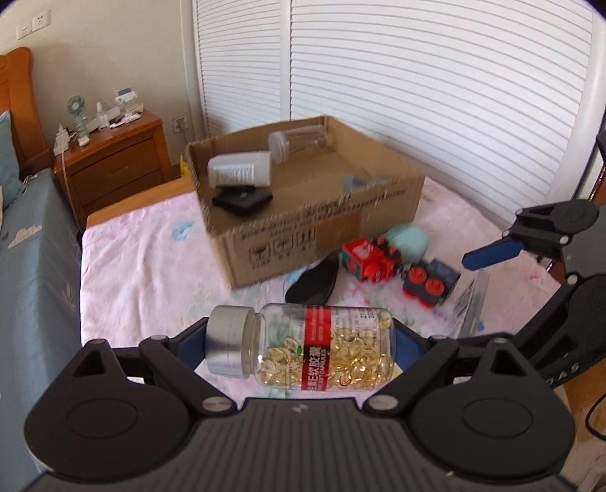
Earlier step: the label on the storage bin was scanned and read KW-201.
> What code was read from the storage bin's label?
KW-201
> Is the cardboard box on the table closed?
No, its top is open.
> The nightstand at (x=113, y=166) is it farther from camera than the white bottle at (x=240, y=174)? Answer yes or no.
Yes
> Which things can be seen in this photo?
A cardboard box, a clear jar with a red label, a red toy, a bed, a wooden nightstand and black robot grippers are in view.
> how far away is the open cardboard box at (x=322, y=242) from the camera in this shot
Roughly 0.293 meters
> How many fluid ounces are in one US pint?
16 fluid ounces
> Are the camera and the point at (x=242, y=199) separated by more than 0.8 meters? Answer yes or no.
No
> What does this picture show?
A black robot gripper holds a clear jar with gold-coloured pieces inside, above a table with a pink patterned cloth and a cardboard box.
